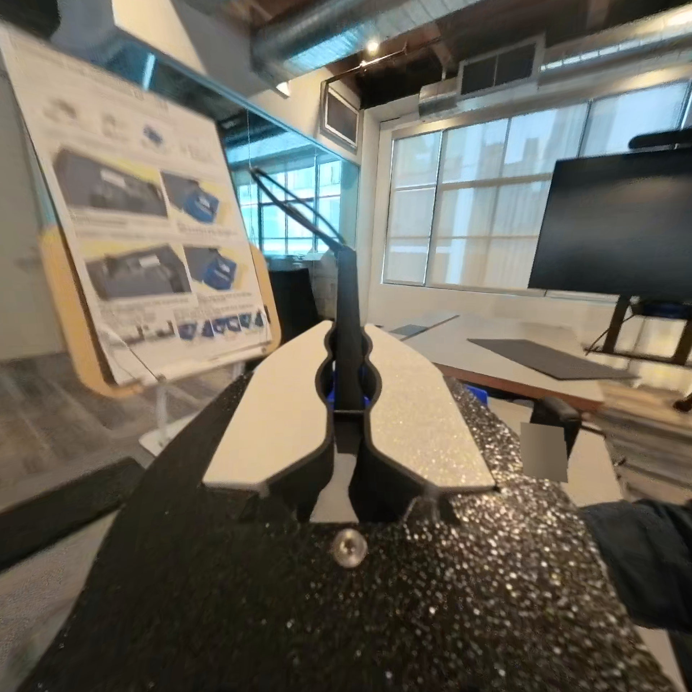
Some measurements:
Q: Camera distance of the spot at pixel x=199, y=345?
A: ~47 centimetres.
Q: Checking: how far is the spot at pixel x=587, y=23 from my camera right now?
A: ~252 centimetres.
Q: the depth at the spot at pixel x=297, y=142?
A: ~411 centimetres.
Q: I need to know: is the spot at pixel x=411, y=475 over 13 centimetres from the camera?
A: No.
